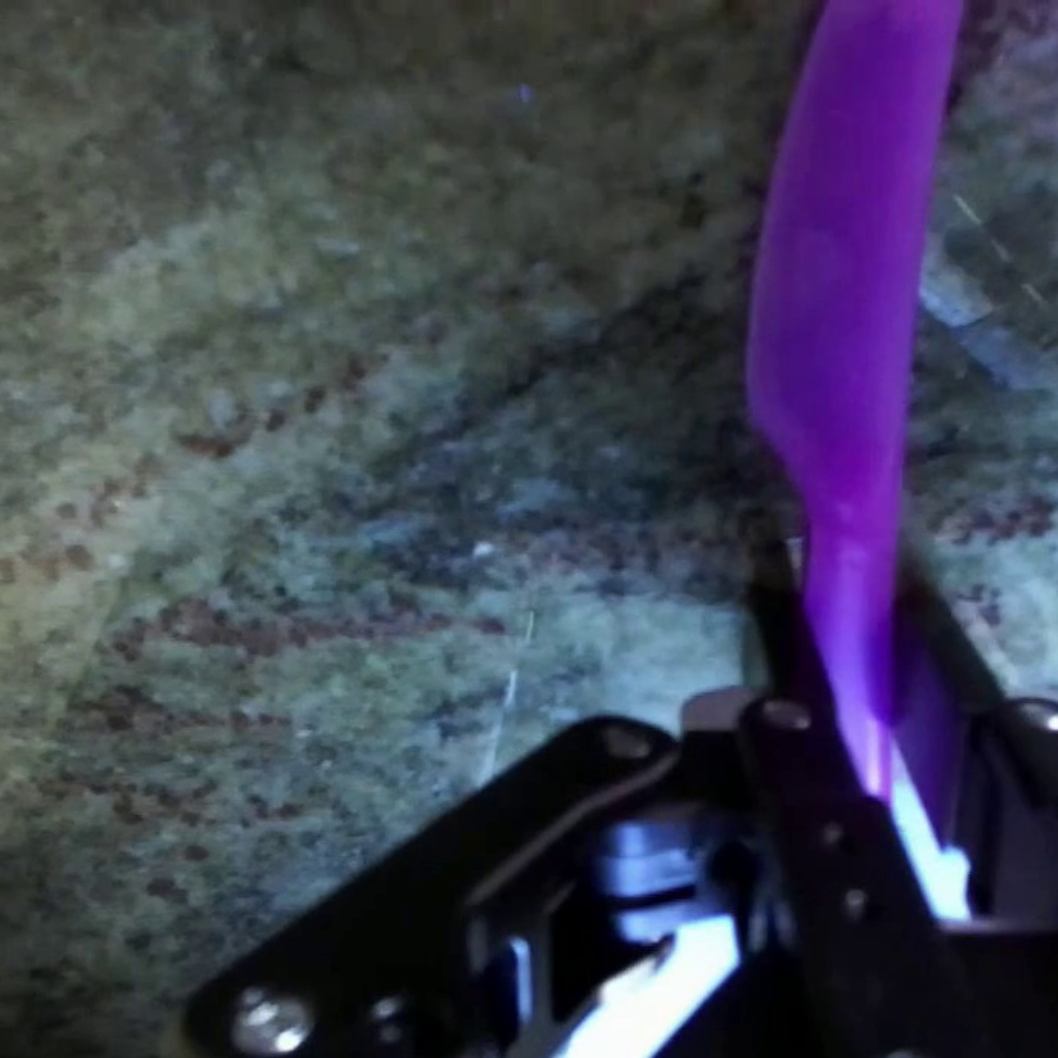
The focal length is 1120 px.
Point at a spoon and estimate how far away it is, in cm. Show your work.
Position in the image: (846, 308)
Opposite edges: (747, 382), (906, 397)
Span in pixels = sqrt((906 - 747)^2 + (397 - 382)^2) = 160 px
Actual span: about 2.1 cm
Distance from the camera = focal length * actual span / span in pixels = 1120 * 2.1 / 160 = 14.7 cm
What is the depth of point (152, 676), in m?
0.176
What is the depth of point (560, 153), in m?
0.147
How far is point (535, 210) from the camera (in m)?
0.149
